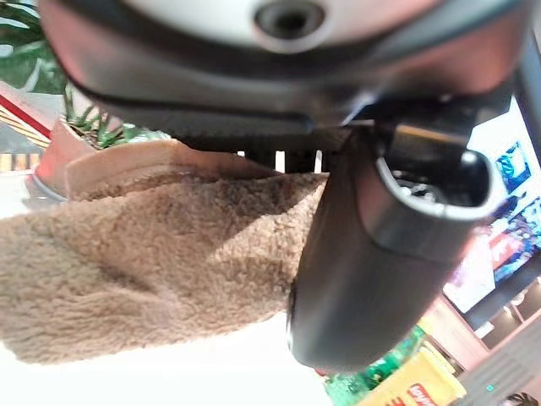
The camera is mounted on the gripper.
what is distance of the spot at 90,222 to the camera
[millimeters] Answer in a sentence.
The range from the camera to the spot at 90,222 is 94 mm.
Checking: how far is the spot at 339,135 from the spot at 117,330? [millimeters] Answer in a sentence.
The spot at 117,330 lies at a distance from the spot at 339,135 of about 95 mm.
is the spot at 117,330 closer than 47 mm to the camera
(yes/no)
No.
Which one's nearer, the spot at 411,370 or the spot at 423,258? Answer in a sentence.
Of the two, the spot at 411,370 and the spot at 423,258, the one nearest the camera is the spot at 423,258.
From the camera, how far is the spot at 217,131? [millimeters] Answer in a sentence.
Relative to the camera, the spot at 217,131 sits at a depth of 63 mm.
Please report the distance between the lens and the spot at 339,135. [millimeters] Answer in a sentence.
The camera sees the spot at 339,135 at a depth of 65 mm.
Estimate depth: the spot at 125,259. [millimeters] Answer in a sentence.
The camera depth at the spot at 125,259 is 92 mm.
